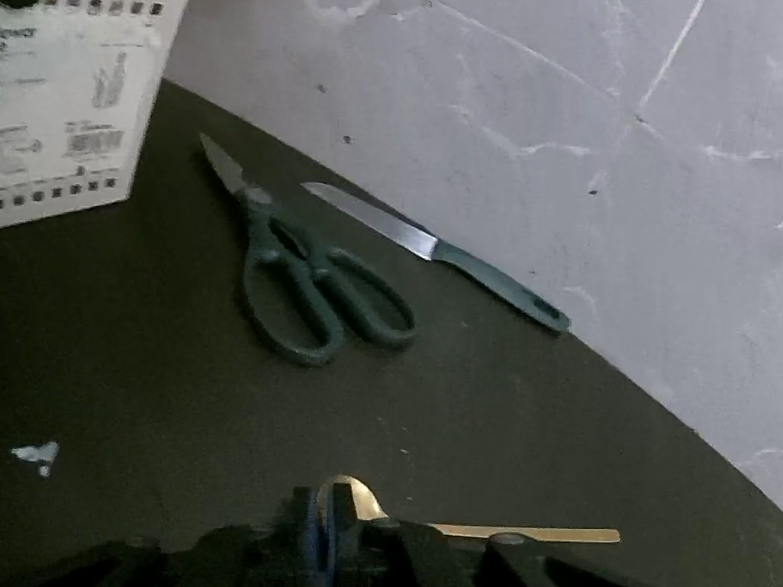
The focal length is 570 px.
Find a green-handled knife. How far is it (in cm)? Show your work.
Position in the image: (388, 224)
Edges: (312, 181), (568, 324)
Apparent size = √((568 - 312)² + (324 - 181)²) = 293 px
Real size ≈ 18.6 cm
Depth = focal length × real size / apparent size = 570 × 18.6 / 293 = 36.2 cm
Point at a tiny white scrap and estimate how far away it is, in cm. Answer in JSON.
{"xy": [44, 455], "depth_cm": 16.0}
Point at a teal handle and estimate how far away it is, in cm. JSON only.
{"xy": [481, 272], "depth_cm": 33.9}
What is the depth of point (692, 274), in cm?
28.9
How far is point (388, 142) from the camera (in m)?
0.354
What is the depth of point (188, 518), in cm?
16.5
